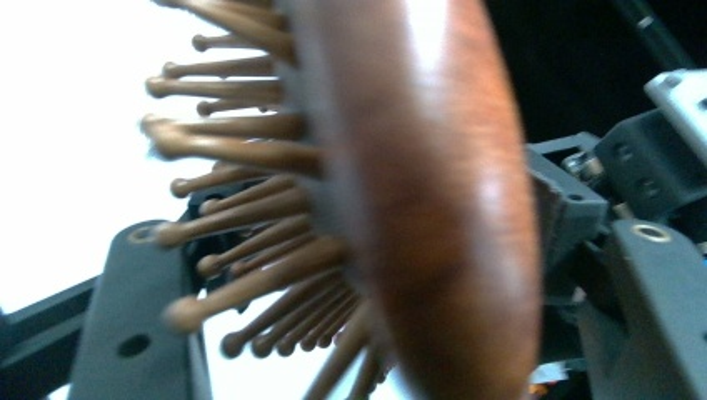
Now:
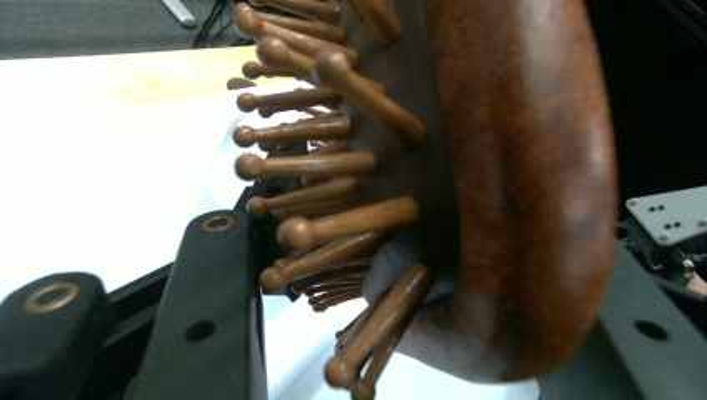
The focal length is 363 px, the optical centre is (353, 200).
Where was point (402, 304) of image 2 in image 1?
moved
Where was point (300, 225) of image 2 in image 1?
moved
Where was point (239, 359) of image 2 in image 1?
on the gripper
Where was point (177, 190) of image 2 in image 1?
out of view
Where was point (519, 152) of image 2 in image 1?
on the gripper
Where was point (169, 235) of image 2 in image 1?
out of view
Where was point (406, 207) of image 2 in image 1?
moved
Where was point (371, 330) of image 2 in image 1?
moved
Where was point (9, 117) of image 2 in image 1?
out of view
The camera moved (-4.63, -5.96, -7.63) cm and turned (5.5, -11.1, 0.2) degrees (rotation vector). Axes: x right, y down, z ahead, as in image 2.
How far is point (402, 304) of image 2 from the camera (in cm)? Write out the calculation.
Match in image 1: it moved, so can't triangulate
Depth ≈ 6.6 cm
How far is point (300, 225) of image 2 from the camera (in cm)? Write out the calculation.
Match in image 1: it moved, so can't triangulate
Depth ≈ 6.3 cm
